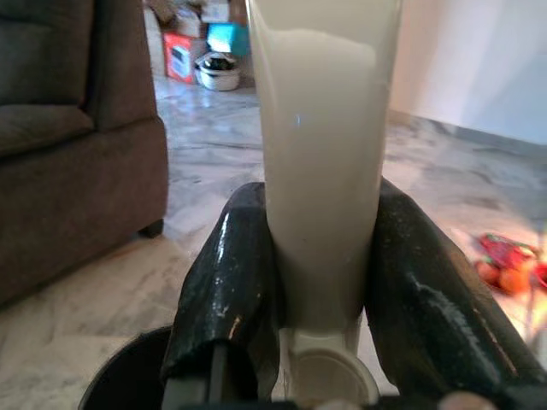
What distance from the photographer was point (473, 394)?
0.064 m

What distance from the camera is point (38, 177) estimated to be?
2.727 feet

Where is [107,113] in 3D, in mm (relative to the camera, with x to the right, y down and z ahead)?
(-441, -232, 913)

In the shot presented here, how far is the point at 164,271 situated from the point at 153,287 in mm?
77

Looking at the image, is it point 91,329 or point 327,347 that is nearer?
point 327,347

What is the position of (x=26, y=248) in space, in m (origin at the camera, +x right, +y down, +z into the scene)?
(-0.616, 0.117, 0.857)

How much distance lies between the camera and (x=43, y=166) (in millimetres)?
833

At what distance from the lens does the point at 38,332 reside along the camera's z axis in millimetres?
925

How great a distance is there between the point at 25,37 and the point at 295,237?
1.031 meters

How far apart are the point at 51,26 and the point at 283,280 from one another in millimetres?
997

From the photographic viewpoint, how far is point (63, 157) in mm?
857

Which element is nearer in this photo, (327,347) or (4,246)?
(327,347)

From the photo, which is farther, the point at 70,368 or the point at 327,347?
the point at 70,368

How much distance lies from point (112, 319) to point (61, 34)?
0.741 m

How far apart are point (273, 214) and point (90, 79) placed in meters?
0.995

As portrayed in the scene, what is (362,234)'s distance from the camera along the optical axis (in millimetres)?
62

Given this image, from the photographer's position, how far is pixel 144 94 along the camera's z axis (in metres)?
0.972

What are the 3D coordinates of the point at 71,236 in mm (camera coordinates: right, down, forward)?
(-552, 95, 939)

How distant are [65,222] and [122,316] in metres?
0.304

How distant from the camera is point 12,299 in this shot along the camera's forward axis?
1012mm

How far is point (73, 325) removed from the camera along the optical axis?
94.9 centimetres
